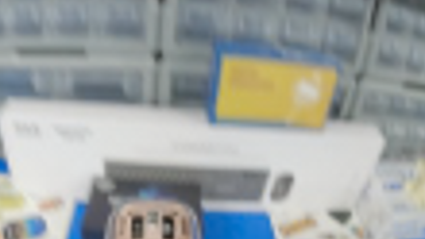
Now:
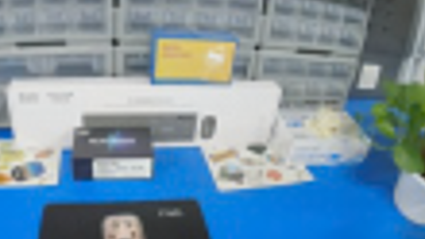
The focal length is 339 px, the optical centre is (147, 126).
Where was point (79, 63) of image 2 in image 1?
[105, 83]
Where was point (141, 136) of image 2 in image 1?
[186, 195]
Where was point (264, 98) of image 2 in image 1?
[362, 151]
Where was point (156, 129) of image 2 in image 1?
[209, 187]
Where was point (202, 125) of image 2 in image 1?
[275, 184]
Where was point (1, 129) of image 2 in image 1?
[2, 160]
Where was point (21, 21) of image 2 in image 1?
[23, 18]
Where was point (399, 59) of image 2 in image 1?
out of view
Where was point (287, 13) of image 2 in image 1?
[399, 32]
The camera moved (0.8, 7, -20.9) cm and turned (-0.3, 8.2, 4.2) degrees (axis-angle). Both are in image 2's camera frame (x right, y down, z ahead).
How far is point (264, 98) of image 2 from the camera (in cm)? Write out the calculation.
Match in image 1: (362, 151)
Lens distortion: too large to triangulate
Estimated depth ≈ 65.3 cm
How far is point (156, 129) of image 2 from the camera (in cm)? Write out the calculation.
Match in image 1: (209, 187)
Lens distortion: small
Corrected for the turn = (209, 187) rotated by (0.3, -8.2, -4.2) degrees = (164, 181)
Disparity in y = 181 - 129 = 52 px
Pixels from centre = 181 - 126 = 55 px
Depth = (focal length * move down - pixels from centre * move ahead) / disparity = (339 * 7 - 55 * (-20.9)) / 52 = (2373 - (-1149.5)) / 52 = 3522.5 / 52 = 67.7 cm
